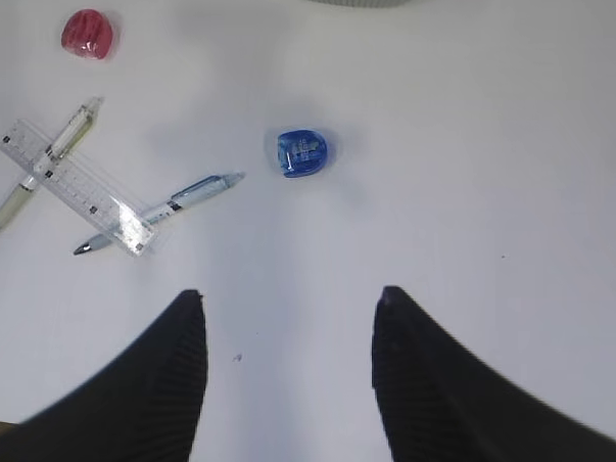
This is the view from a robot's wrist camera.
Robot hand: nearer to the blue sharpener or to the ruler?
blue sharpener

